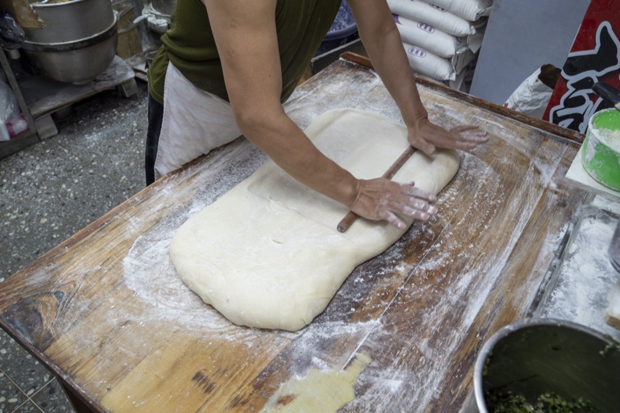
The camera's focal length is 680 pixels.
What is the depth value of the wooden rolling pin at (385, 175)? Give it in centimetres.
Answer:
167.2 cm
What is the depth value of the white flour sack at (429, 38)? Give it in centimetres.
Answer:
268.0 cm
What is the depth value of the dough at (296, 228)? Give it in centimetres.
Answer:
155.1 cm
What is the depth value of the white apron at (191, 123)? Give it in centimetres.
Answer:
173.9 cm
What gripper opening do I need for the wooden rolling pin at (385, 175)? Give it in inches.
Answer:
0.9 in
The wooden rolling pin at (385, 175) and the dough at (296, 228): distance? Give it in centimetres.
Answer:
27.9 cm
